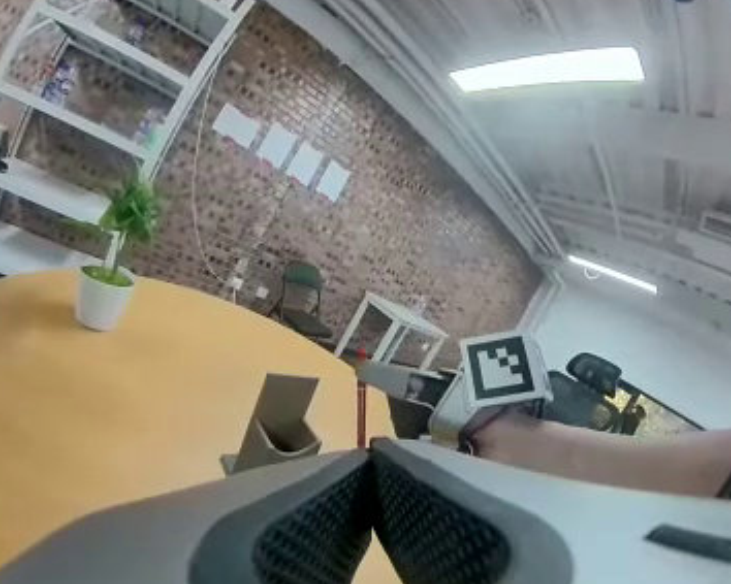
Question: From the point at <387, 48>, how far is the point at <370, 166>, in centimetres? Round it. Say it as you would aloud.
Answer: Ninety-eight centimetres.

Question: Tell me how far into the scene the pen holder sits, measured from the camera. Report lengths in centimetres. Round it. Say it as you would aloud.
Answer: Thirty-nine centimetres.

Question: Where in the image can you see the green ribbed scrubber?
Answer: Not in the image.

